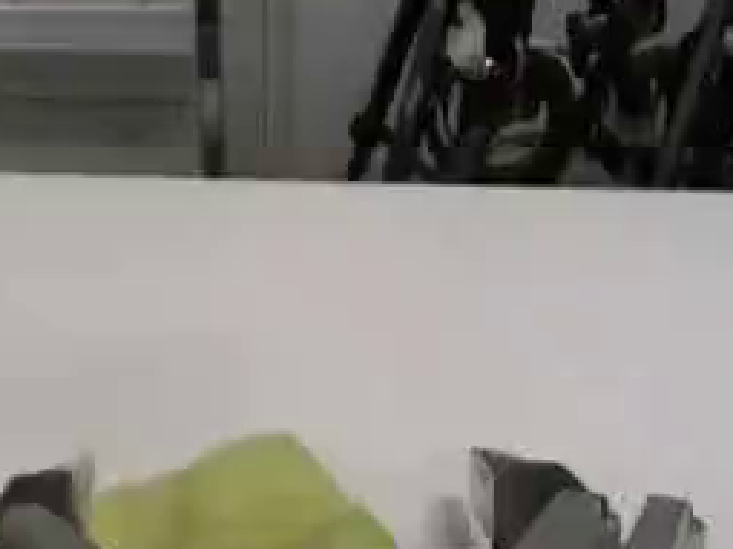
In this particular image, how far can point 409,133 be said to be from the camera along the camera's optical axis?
0.970 meters

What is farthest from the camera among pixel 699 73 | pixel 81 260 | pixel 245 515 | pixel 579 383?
pixel 699 73

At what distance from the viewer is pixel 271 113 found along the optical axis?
4.292 feet

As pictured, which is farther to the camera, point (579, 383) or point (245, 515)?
point (579, 383)

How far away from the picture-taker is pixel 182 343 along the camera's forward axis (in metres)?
0.284

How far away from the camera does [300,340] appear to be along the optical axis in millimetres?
289

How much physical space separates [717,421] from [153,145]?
3.360 ft

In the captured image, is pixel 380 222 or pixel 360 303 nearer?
pixel 360 303

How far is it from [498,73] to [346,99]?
1.657 ft

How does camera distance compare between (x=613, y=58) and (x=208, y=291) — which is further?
(x=613, y=58)

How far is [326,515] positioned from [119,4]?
2.114 feet

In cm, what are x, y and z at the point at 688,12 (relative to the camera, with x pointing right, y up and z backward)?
(32.3, 26.5, -100.4)

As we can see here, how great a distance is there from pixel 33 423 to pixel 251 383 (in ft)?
0.202

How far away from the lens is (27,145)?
3.929 feet

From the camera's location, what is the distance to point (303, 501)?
0.228 meters

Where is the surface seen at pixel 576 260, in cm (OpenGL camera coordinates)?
(7.1, 0.5, -33.5)

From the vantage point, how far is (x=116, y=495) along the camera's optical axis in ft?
0.737

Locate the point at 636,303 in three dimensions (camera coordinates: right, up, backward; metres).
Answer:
(0.085, -0.009, -0.316)

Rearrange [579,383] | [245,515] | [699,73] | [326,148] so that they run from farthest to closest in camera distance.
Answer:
[326,148]
[699,73]
[579,383]
[245,515]

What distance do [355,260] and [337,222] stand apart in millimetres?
26

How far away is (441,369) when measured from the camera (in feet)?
0.921

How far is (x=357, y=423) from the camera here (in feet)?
0.848

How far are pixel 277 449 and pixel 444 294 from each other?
0.096m
